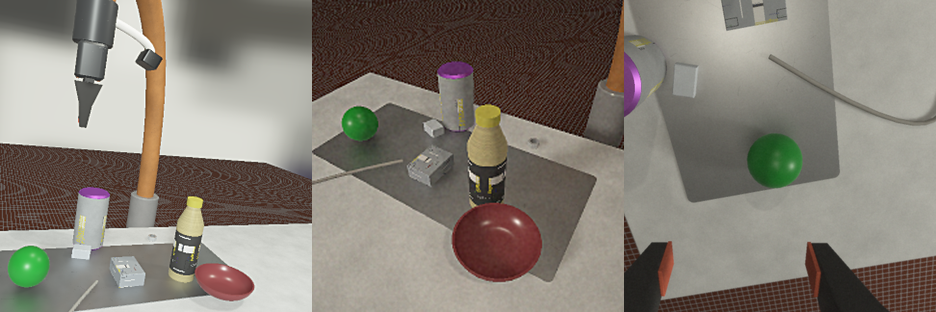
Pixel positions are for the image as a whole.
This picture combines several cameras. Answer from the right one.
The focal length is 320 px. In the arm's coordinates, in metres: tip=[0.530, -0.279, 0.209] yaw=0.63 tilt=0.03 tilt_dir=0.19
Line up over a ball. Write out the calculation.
Ball: at (774, 160)
Going straight down, the gripper lands at: (734, 105)
Error right in the picture ~ 0.044 m
Error up in the picture ~ -0.047 m
Picture right, in the arm's axes = (cos(yaw), sin(yaw)) = (cos(0.63), sin(0.63)) = (0.808, 0.589)
Picture up, in the arm's axes = (-sin(yaw), cos(yaw)) = (-0.589, 0.808)
Move = error right * picture right + error up * picture up = 0.044 * (0.808, 0.589) + (-0.047) * (-0.589, 0.808) = (0.063, -0.012) m
New position = tip + move = (0.530, -0.279) + (0.063, -0.012) = (0.593, -0.291) m
Length of the move = sqrt(0.063**2 + (-0.012)**2) = 0.064 m
Already lined up (within 0.02 m)? 0.064 >= 0.02, so no
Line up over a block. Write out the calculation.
Block: at (685, 79)
Going straight down, the gripper lands at: (734, 105)
Error right in the picture ~ -0.056 m
Error up in the picture ~ 0.033 m
Picture right, in the arm's axes = (cos(yaw), sin(yaw)) = (cos(0.63), sin(0.63)) = (0.808, 0.589)
Picture up, in the arm's axes = (-sin(yaw), cos(yaw)) = (-0.589, 0.808)
Move = error right * picture right + error up * picture up = -0.056 * (0.808, 0.589) + 0.033 * (-0.589, 0.808) = (-0.065, -0.006) m
New position = tip + move = (0.530, -0.279) + (-0.065, -0.006) = (0.465, -0.285) m
Length of the move = sqrt((-0.065)**2 + (-0.006)**2) = 0.065 m
Already lined up (within 0.02 m)? 0.065 >= 0.02, so no
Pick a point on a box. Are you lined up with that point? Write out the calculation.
Box: at (752, 11)
Going straight down, the gripper lands at: (734, 105)
Error right in the picture ~ 0.019 m
Error up in the picture ~ 0.102 m
Picture right, in the arm's axes = (cos(yaw), sin(yaw)) = (cos(0.63), sin(0.63)) = (0.808, 0.589)
Picture up, in the arm's axes = (-sin(yaw), cos(yaw)) = (-0.589, 0.808)
Move = error right * picture right + error up * picture up = 0.019 * (0.808, 0.589) + 0.102 * (-0.589, 0.808) = (-0.045, 0.094) m
New position = tip + move = (0.530, -0.279) + (-0.045, 0.094) = (0.485, -0.185) m
Length of the move = sqrt((-0.045)**2 + 0.094**2) = 0.104 m
Lined up (within 0.02 m)? 0.104 >= 0.02, so no
